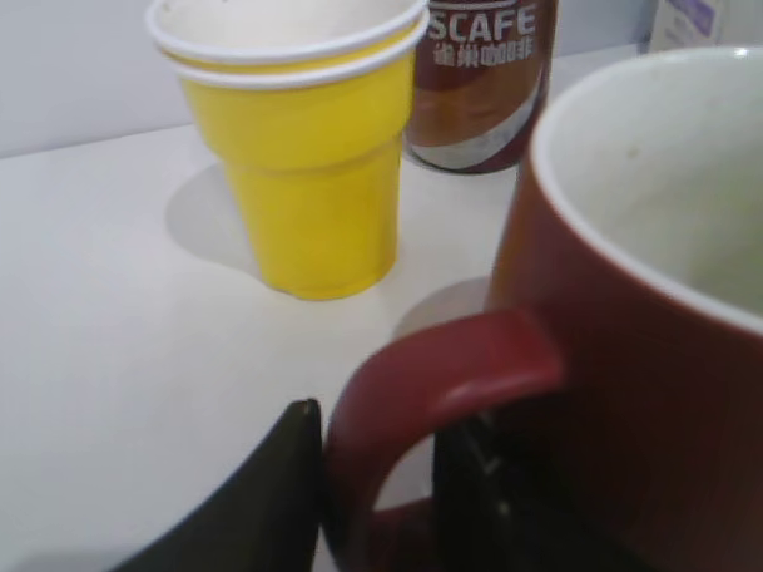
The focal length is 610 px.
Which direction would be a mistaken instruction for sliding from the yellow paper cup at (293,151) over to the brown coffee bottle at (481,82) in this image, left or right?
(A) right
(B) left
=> (B) left
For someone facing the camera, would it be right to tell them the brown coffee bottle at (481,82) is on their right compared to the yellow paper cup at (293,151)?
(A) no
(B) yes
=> (A) no
